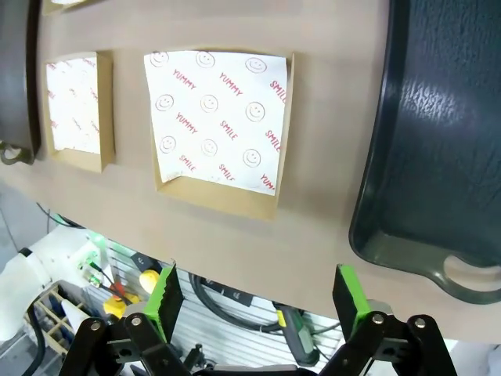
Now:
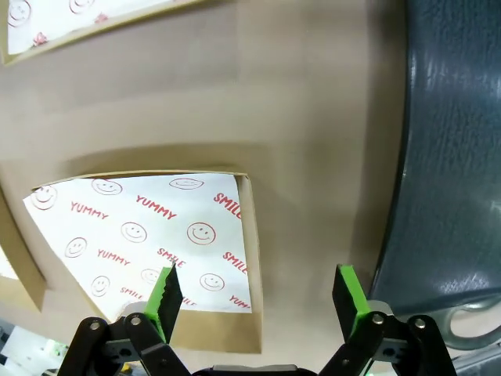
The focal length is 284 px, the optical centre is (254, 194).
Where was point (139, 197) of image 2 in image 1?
[222, 74]
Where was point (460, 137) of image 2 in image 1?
[442, 71]
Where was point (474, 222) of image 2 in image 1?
[462, 150]
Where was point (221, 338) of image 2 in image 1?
[246, 206]
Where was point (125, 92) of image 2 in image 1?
[232, 12]
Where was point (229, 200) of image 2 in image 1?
[280, 88]
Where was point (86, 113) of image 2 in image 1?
[202, 21]
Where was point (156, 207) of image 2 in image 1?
[231, 84]
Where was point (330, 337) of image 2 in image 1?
[334, 245]
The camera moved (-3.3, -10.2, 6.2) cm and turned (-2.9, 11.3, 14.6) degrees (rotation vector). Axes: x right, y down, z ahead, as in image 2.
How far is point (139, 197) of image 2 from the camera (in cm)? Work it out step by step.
Match in image 1: (222, 74)
Lens distortion: too large to triangulate
Estimated depth ≈ 15.5 cm
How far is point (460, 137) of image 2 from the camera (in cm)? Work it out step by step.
Match in image 1: (442, 71)
Lens distortion: too large to triangulate
Estimated depth ≈ 12.5 cm
